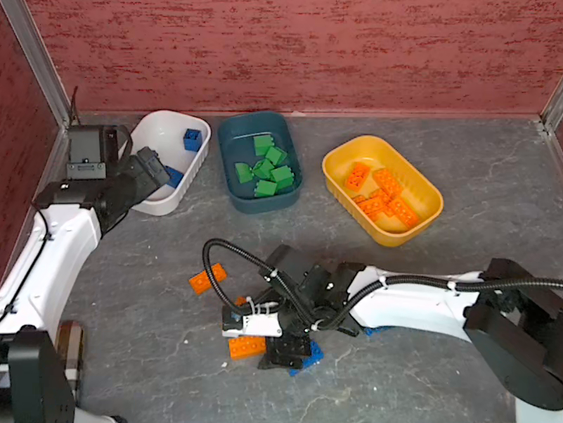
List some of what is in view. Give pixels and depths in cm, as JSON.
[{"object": "orange lego", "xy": [393, 187], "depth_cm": 108.0}, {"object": "orange lego", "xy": [376, 210], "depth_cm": 104.5}, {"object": "dark teal plastic bin", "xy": [263, 172], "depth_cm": 110.4}]
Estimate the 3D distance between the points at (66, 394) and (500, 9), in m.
1.007
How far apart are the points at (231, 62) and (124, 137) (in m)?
0.484
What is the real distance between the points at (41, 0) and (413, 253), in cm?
91.0
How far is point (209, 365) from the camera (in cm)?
87.0
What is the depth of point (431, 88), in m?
1.206
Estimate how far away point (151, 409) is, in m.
0.826
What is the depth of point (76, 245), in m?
0.555
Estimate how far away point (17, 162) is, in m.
1.082
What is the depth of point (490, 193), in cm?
110.7
